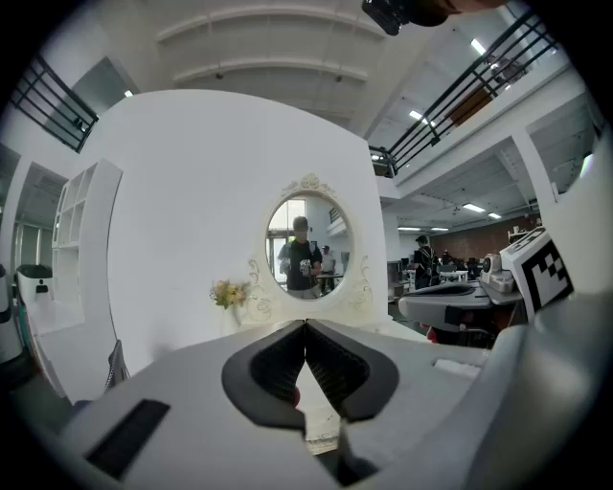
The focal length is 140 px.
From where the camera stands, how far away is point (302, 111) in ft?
2.769

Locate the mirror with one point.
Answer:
(307,251)

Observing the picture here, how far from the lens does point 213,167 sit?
69.8 cm

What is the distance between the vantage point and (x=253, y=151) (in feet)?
2.443

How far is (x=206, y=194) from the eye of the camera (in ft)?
2.222

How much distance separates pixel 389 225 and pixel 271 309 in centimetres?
420.2

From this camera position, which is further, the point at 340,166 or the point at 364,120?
the point at 364,120

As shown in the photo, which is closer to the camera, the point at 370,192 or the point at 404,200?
the point at 370,192

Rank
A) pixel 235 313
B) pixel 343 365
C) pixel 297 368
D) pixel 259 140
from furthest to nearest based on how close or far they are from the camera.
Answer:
1. pixel 259 140
2. pixel 235 313
3. pixel 297 368
4. pixel 343 365

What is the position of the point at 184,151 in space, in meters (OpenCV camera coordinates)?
(-0.790, -0.601, 0.675)

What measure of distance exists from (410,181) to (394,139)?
1961 millimetres

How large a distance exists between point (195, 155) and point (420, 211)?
4818 mm

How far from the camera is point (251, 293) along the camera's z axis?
0.639m

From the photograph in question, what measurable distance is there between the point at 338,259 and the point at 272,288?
0.372m

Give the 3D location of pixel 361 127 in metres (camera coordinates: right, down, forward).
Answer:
(1.521, -3.218, 3.215)

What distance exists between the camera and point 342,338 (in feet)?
0.238

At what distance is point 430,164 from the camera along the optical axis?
2067mm

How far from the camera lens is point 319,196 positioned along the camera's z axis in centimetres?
77.3
